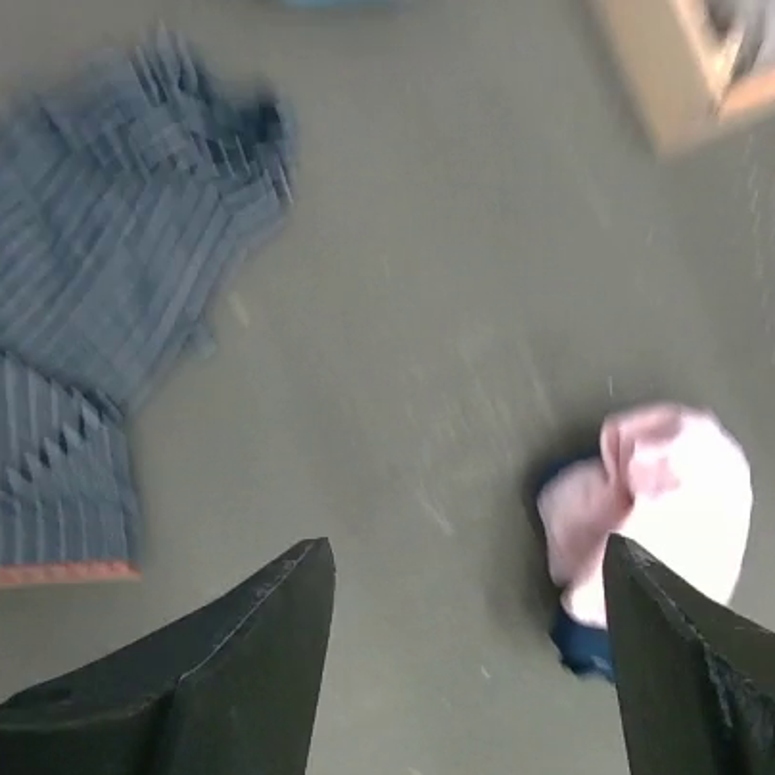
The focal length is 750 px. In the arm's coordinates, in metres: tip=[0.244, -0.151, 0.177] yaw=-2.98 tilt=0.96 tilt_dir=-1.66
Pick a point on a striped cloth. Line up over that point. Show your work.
Striped cloth: pixel (35, 263)
Where the gripper would land: (333, 526)
Offset right in the image ≈ -0.107 m
Offset up in the image ≈ 0.092 m
Image right, in the arm's axes = (cos(yaw), sin(yaw)) = (cos(-2.98), sin(-2.98)) = (-0.987, -0.161)
Image up, in the arm's axes = (-sin(yaw), cos(yaw)) = (0.161, -0.987)
Move = offset right × image right + offset up × image up = -0.107 × (-0.987, -0.161) + 0.092 × (0.161, -0.987) = (0.120, -0.074) m
Goal = tip + move = (0.244, -0.151) + (0.120, -0.074) = (0.364, -0.225) m
Length of the move = √(0.120² + (-0.074)²) = 0.141 m
Lined up already (within 0.02 m)? 0.141 ≥ 0.02, so no
